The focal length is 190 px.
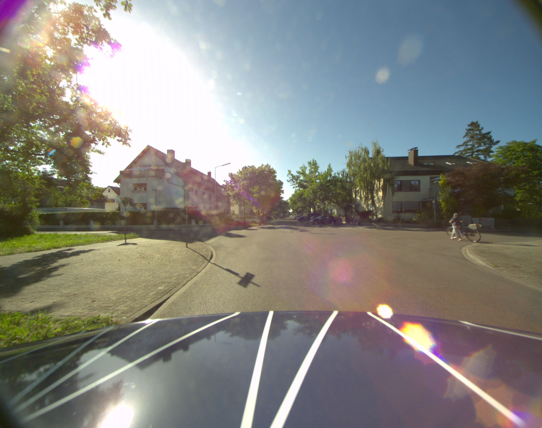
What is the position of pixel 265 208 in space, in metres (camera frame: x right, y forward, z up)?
(-2.05, 63.31, 2.69)

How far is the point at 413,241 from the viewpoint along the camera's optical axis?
11.6 meters

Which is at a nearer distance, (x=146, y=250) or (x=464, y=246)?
(x=146, y=250)

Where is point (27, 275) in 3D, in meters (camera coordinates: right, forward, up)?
(-6.52, 5.08, -1.57)

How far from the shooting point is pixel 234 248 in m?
9.51

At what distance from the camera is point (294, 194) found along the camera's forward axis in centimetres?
6642

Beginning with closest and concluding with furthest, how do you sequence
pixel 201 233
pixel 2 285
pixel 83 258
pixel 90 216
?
pixel 2 285, pixel 83 258, pixel 201 233, pixel 90 216

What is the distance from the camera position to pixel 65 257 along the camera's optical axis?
7.11m

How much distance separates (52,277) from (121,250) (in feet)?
13.4

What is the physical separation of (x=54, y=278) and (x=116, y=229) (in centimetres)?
2232

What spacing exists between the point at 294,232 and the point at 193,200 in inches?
847

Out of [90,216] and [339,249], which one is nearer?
[339,249]

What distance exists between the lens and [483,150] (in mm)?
38635

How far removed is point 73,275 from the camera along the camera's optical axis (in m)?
5.09

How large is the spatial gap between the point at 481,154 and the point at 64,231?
234 feet

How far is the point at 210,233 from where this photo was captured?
1629 centimetres

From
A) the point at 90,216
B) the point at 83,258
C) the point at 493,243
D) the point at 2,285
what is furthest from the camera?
the point at 90,216

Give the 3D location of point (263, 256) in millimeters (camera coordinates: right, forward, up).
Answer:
(-355, 7597, -1606)

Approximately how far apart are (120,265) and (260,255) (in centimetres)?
469

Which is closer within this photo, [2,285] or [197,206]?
[2,285]

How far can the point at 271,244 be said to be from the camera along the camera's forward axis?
1025 cm

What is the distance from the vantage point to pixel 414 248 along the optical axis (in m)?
9.36

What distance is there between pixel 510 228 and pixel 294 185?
89.2ft
